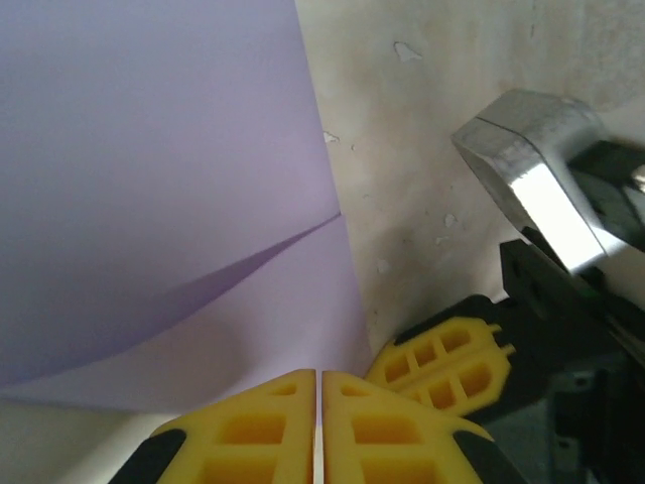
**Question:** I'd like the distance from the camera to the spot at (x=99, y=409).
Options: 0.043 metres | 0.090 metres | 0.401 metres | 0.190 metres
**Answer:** 0.090 metres

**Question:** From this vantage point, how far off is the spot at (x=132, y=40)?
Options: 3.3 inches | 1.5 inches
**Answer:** 3.3 inches

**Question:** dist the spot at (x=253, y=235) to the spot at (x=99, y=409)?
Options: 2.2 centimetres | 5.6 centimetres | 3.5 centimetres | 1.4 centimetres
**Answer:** 5.6 centimetres

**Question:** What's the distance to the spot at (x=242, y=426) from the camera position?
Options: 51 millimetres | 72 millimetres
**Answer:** 72 millimetres

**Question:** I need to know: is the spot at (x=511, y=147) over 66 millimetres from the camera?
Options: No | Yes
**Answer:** Yes

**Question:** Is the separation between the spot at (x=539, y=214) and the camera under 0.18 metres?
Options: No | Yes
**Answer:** Yes

